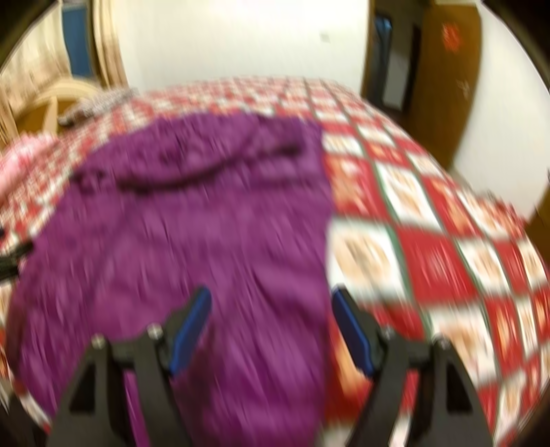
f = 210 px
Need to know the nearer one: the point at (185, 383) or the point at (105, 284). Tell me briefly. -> The point at (185, 383), I think.
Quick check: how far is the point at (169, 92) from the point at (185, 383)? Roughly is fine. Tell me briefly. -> About 132 cm, straight-line.
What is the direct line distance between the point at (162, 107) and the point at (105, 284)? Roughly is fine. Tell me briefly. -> Roughly 75 cm.
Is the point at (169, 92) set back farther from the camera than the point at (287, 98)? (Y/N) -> Y
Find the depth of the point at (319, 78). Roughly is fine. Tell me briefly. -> The depth is 166 cm.
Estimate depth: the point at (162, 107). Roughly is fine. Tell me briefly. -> About 62 cm.
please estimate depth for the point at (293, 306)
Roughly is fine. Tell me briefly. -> 14 cm or so.
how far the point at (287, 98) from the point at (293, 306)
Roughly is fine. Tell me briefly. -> I get 67 cm.
